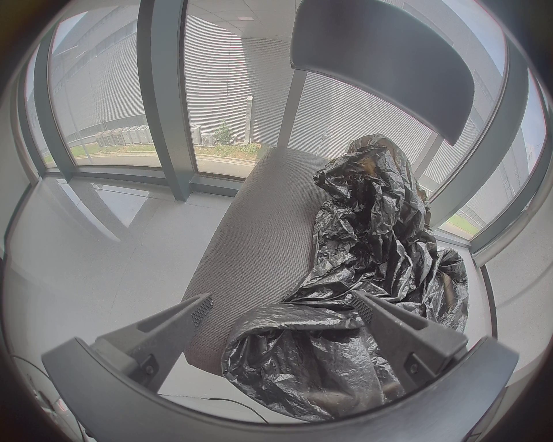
(1) depth of point column 399, row 158
Report lengths in m.
Solution: ~0.135 m
(2) Depth to point column 358, row 333, please. Report lengths in m.
Solution: ~0.090 m
(3) closest to cam between point column 304, row 184 and point column 242, row 207?
Solution: Point column 242, row 207
(4) Could you estimate how far point column 221, row 342 is from the camera, in m?
Solution: ~0.092 m
